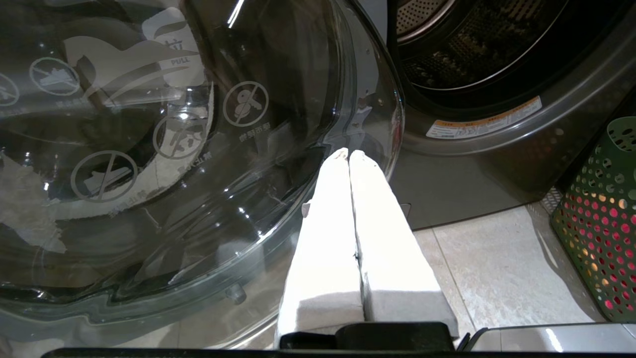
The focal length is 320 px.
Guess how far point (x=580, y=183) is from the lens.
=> about 760 mm
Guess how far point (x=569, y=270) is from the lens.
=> about 801 mm
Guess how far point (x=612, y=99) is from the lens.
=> about 657 mm
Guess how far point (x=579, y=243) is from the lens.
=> about 783 mm
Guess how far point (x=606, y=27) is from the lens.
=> about 558 mm
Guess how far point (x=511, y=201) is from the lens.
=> about 876 mm
